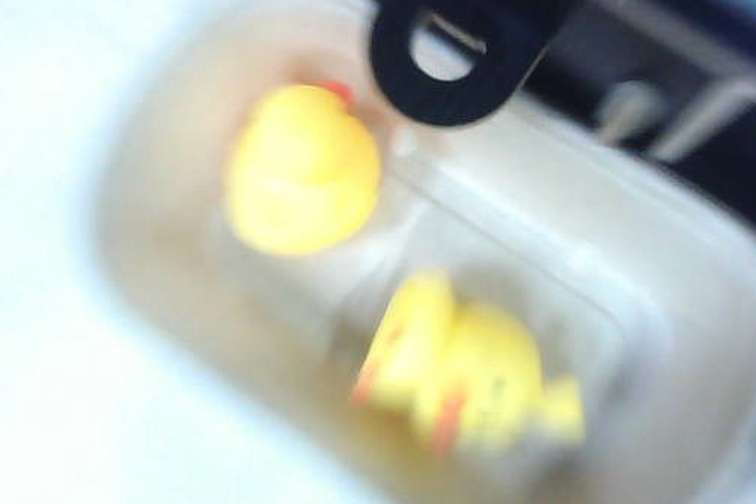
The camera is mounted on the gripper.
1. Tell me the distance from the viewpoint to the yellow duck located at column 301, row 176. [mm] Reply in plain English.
Depth: 190 mm.
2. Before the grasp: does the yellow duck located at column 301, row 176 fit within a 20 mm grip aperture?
no
